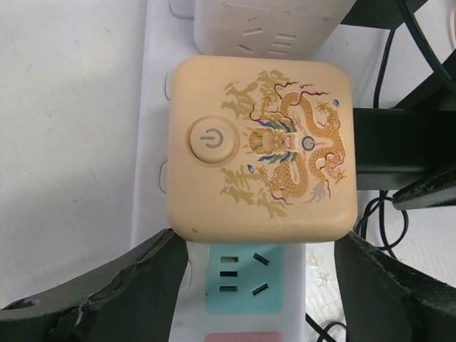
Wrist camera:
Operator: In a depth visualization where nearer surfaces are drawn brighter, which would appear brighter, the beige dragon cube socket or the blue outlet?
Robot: the beige dragon cube socket
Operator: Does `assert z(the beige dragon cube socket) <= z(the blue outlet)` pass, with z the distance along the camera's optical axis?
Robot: yes
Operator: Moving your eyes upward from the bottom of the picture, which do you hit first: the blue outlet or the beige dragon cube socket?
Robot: the blue outlet
